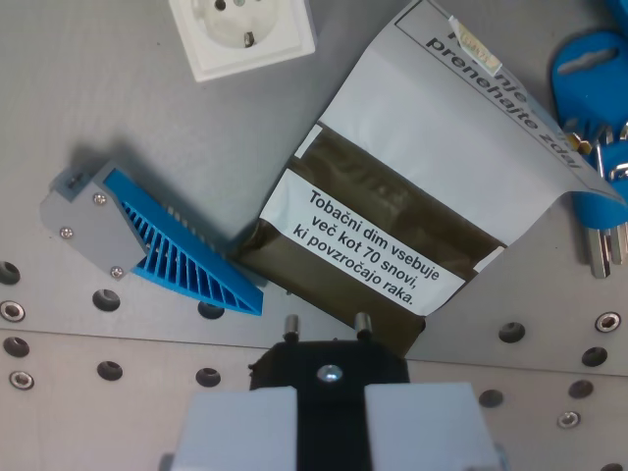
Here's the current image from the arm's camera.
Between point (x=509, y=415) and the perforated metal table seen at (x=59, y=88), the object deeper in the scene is point (x=509, y=415).
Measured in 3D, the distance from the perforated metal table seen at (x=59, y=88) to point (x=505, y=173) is 26 cm.
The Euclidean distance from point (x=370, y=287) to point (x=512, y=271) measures 10 cm.
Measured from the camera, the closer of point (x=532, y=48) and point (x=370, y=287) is point (x=532, y=48).
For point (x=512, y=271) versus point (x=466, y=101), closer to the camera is point (x=466, y=101).
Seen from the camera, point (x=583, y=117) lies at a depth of 34 cm.
